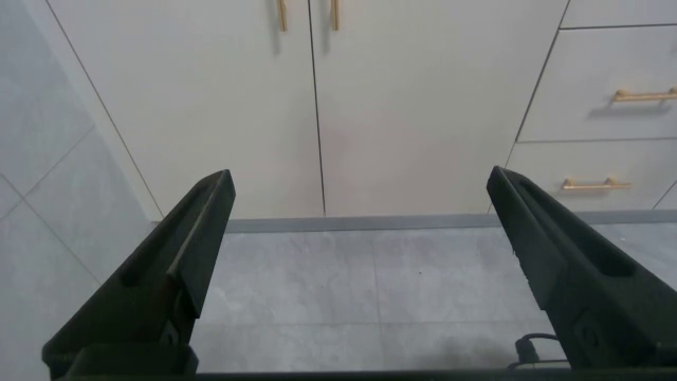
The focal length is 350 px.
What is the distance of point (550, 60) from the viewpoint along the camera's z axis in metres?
0.620

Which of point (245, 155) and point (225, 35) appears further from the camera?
point (245, 155)

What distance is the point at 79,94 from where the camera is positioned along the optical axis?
0.644 m

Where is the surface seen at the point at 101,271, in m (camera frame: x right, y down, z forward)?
(-0.485, 0.159, 0.697)

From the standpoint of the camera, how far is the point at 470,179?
0.818 m

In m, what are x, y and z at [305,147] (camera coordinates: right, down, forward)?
(-0.070, -0.100, 0.746)

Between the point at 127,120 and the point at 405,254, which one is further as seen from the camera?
the point at 405,254

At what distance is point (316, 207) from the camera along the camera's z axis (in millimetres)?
882

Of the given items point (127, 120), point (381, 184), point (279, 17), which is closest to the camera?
point (279, 17)

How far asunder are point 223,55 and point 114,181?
1.274ft

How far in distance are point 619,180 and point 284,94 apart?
841mm

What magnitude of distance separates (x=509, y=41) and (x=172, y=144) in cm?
68.3

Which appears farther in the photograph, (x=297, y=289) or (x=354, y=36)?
(x=297, y=289)

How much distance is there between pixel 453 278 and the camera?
891 millimetres

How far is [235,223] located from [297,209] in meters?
0.227

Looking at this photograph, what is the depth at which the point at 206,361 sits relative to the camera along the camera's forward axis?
0.754 meters

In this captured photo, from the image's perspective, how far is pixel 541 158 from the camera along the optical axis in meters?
0.781

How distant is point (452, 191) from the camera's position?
2.775 feet

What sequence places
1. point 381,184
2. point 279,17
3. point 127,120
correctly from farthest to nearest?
point 381,184
point 127,120
point 279,17

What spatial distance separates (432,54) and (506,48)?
131mm

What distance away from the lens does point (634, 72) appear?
64.2 centimetres

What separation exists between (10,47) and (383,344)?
86.2cm

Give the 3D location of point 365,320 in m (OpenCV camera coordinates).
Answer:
(0.066, 0.301, 0.821)
